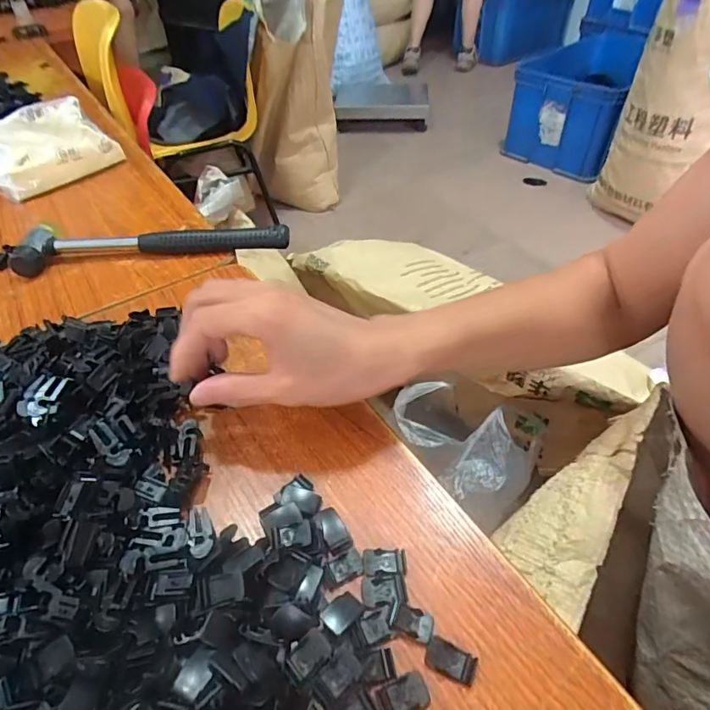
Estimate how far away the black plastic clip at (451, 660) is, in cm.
20.4
